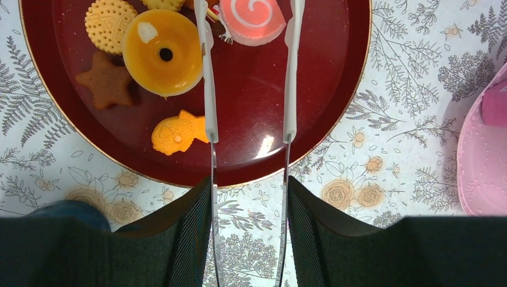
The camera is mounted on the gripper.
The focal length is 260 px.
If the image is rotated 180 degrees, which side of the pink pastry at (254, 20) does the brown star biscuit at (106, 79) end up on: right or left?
right
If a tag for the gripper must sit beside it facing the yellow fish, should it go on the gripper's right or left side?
left
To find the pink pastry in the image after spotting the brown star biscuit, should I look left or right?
right
